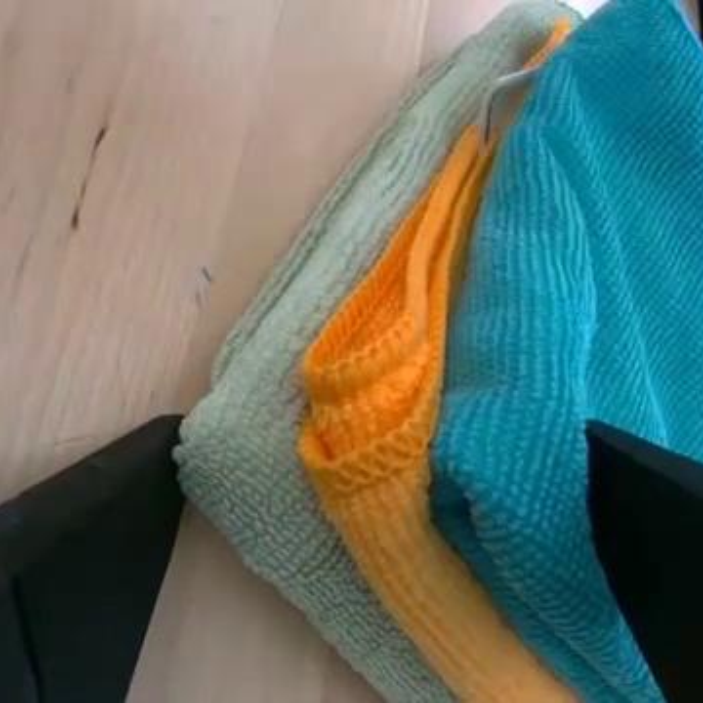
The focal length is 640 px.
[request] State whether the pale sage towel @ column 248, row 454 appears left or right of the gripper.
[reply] Easy: left.
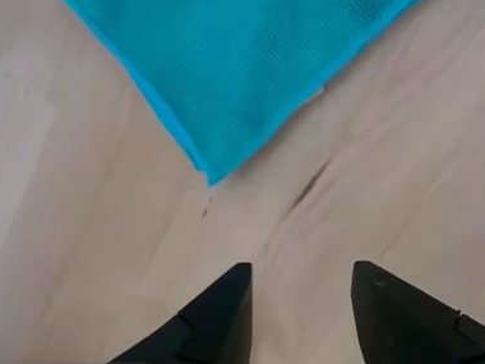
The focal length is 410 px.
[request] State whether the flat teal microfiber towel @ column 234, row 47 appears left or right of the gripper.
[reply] Easy: left.
